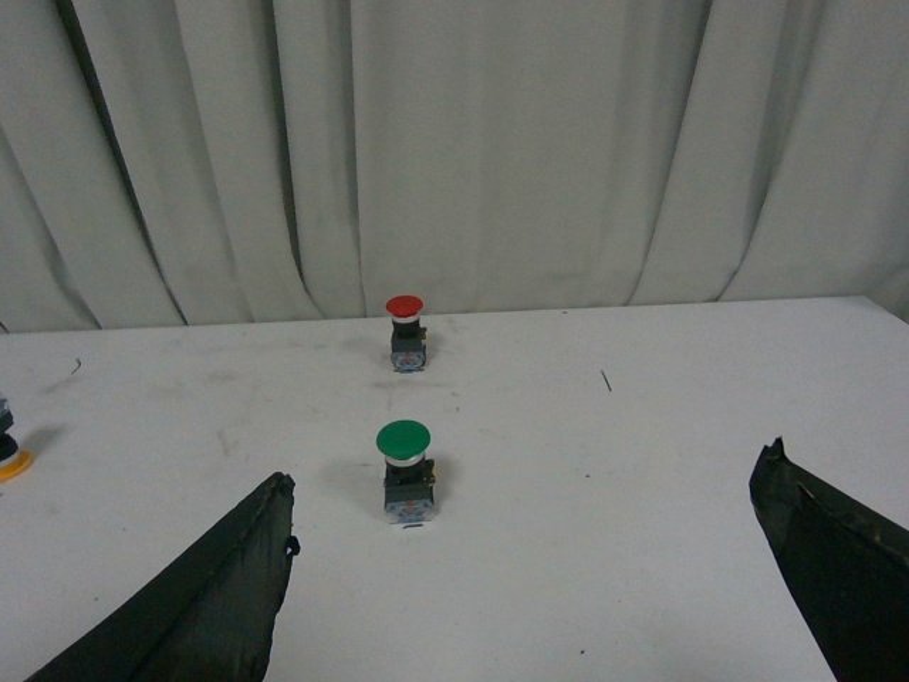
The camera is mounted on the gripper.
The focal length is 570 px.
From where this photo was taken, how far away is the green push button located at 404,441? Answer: 15.9in.
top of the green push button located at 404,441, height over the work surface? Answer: 3.0in.
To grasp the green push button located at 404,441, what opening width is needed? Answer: 1.5in.
